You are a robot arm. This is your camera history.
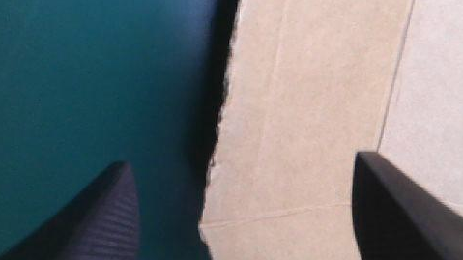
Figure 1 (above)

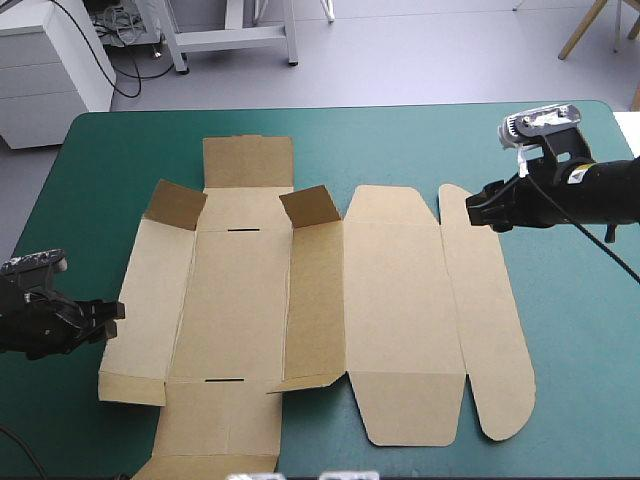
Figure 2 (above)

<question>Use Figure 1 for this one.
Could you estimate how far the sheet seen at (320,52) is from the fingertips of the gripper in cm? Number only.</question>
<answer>11.5</answer>
